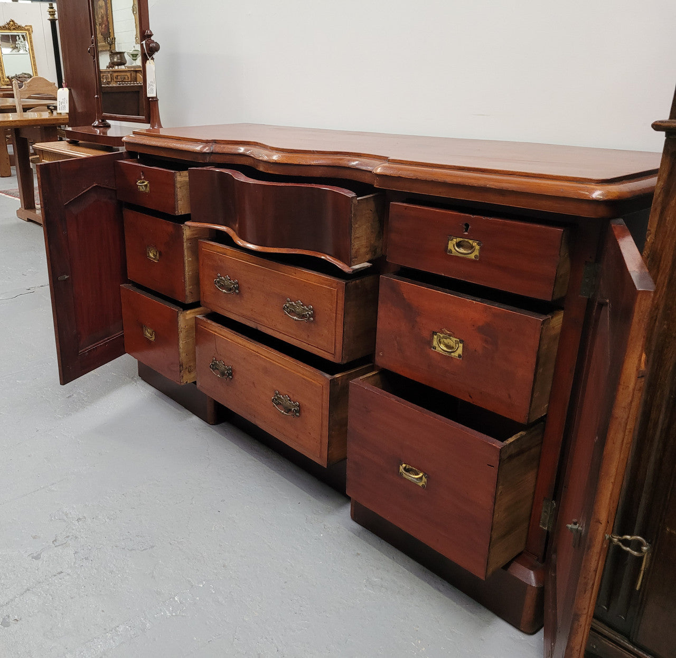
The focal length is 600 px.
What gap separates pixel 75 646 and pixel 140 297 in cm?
109

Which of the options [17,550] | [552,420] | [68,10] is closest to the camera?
[552,420]

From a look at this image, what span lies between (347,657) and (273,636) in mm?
155

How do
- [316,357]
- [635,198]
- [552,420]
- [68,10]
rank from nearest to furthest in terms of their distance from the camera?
[635,198] < [552,420] < [316,357] < [68,10]

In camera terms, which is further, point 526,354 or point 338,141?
point 338,141

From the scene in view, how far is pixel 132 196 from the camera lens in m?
1.92

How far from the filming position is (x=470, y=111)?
171 centimetres

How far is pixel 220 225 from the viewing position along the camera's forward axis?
1.59 metres

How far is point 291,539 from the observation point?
148 centimetres

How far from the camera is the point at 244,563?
4.58 feet

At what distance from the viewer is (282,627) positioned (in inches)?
48.3

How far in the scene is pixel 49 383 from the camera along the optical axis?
2227mm

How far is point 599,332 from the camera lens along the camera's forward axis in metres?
0.90

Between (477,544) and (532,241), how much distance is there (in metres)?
0.58

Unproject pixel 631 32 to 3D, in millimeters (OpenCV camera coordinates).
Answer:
(658, -664, 1349)

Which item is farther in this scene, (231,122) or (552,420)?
(231,122)

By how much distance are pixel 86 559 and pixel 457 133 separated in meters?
1.49

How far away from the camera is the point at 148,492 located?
5.36 ft

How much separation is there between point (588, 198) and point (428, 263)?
335 mm

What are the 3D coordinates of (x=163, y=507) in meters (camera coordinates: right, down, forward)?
(-0.46, 0.47, 1.58)

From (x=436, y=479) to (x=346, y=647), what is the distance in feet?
1.22

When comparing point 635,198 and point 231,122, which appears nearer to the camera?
point 635,198

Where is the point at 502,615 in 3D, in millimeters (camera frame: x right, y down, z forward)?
(346, 602, 1265)
